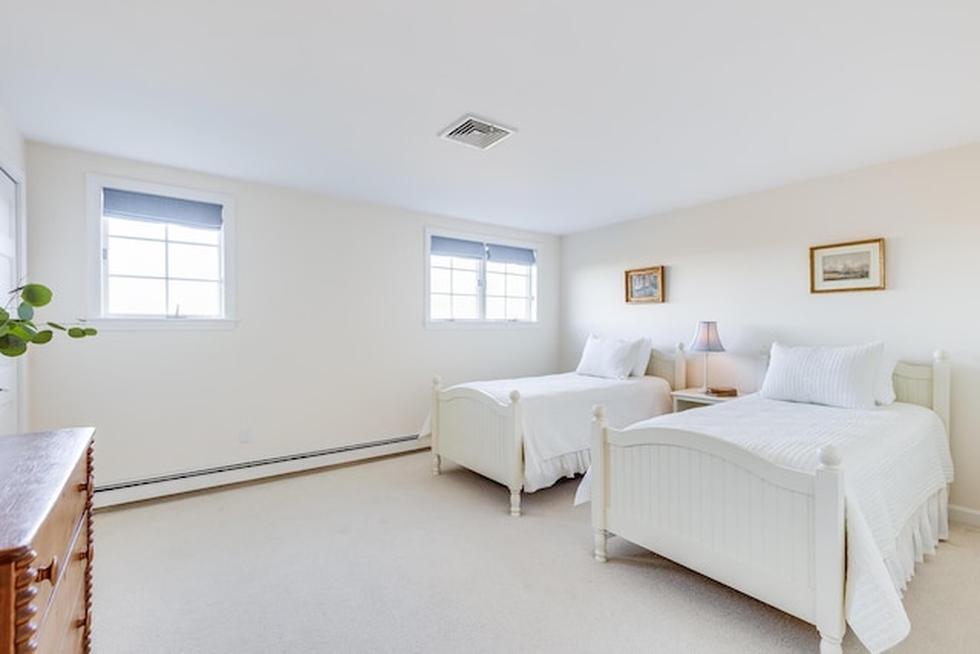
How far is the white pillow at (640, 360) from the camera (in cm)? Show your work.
Edge pixels: (647, 338), (637, 377)
Actual size ~ 36.5 cm
Apparent size = sqrt((647 - 637)**2 + (377 - 338)**2) = 40 px
Focal length ~ 450 px
Depth = focal length * actual size / apparent size = 450 * 36.5 / 40 = 410.6 cm
